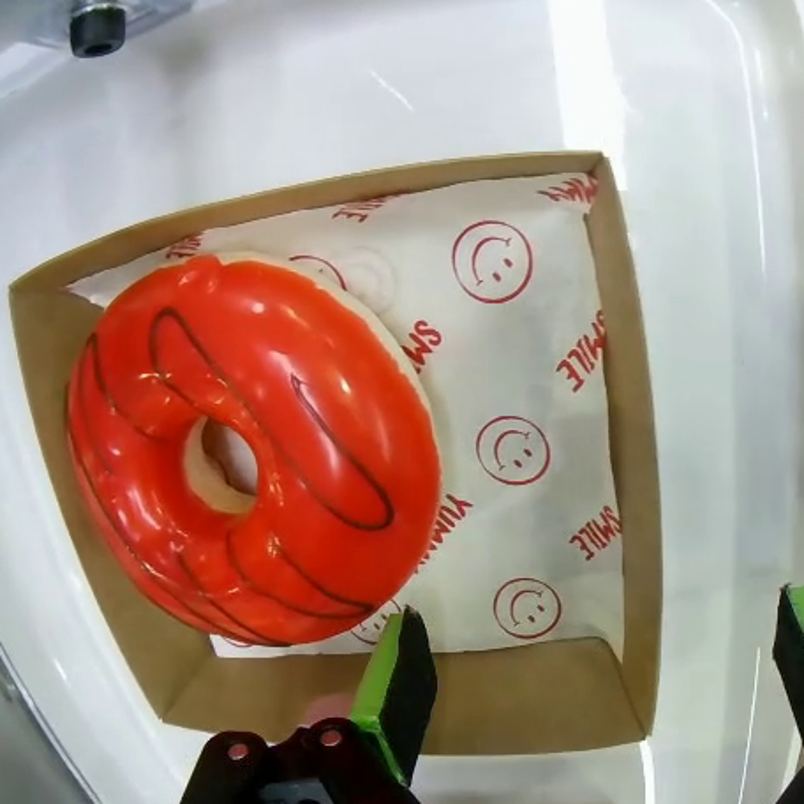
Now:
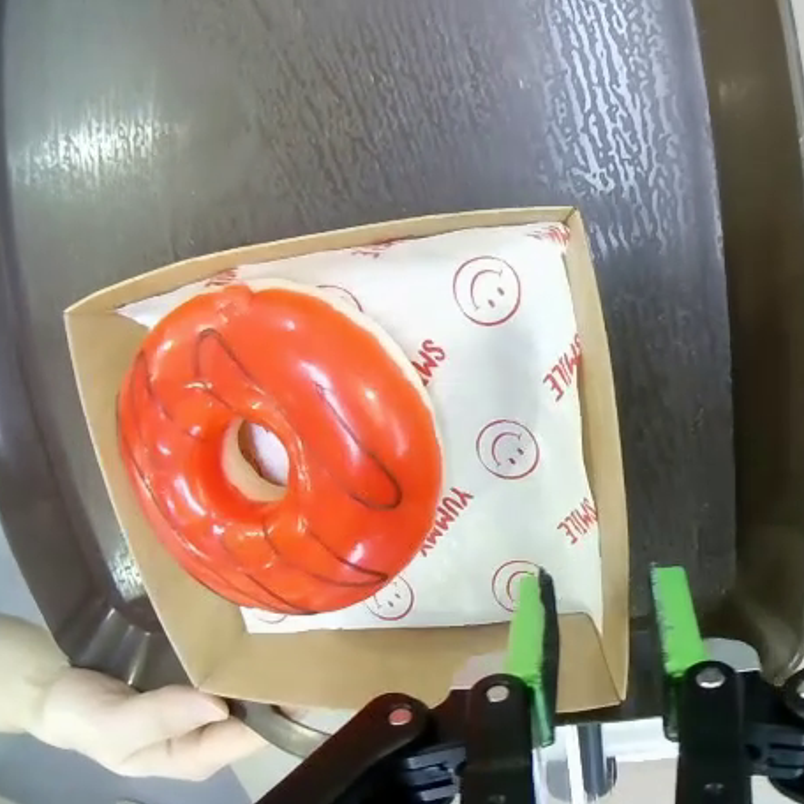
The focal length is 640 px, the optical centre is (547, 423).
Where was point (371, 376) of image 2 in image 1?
moved
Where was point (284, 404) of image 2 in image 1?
moved
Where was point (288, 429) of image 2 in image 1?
moved
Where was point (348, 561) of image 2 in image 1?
moved
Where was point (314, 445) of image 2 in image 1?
moved
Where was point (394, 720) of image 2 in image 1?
on the gripper
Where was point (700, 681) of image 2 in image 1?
on the gripper
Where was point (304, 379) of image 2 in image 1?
moved
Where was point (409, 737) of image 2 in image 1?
on the gripper
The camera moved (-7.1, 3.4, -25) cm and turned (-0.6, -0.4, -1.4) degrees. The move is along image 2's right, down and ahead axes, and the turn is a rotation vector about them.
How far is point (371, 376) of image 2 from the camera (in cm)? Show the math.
Same point in image 1: it moved, so can't triangulate
Depth ~ 13.2 cm
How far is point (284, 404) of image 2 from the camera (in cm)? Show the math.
Same point in image 1: it moved, so can't triangulate
Depth ~ 13.1 cm
